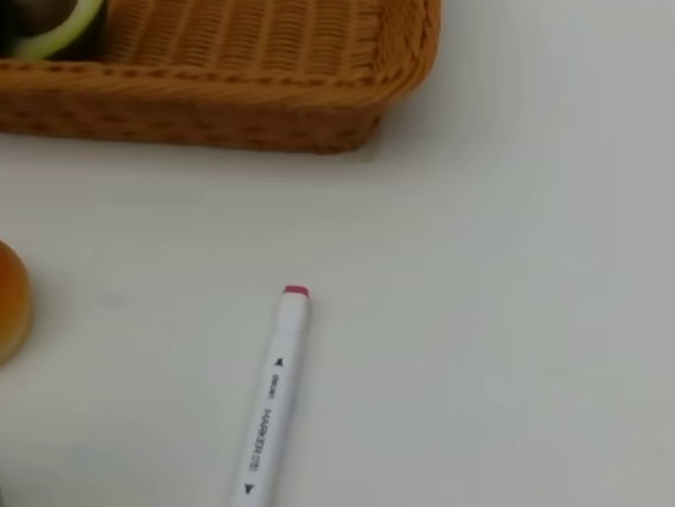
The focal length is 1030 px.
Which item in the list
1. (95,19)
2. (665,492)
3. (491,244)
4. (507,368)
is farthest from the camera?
(95,19)

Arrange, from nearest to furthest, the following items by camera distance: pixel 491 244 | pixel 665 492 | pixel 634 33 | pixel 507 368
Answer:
pixel 665 492 → pixel 507 368 → pixel 491 244 → pixel 634 33

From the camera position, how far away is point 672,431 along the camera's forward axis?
0.441 meters

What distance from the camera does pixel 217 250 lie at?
50.9 cm

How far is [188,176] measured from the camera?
0.545 metres

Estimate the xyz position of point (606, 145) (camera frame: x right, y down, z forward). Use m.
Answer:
(0.143, -0.057, 0.559)

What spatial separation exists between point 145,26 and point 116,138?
103 millimetres

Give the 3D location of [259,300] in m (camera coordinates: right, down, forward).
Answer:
(-0.037, 0.022, 0.489)

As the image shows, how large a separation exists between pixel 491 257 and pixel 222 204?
13.9 centimetres

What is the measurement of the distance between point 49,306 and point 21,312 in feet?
0.103

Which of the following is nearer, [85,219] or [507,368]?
[507,368]

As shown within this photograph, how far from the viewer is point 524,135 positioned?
0.565 metres

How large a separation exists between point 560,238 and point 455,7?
0.198m

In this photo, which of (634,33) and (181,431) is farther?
(634,33)

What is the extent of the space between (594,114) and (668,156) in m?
0.047

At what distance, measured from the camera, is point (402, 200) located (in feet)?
1.747

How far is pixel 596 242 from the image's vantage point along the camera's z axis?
0.513 m

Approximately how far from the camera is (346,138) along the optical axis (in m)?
0.541

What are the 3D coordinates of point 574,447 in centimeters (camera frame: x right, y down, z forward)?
(9.8, 8.0, 43.5)

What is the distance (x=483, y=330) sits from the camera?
477mm

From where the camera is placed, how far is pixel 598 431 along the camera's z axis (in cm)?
44.0

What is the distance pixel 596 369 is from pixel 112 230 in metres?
0.243

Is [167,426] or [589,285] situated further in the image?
[589,285]
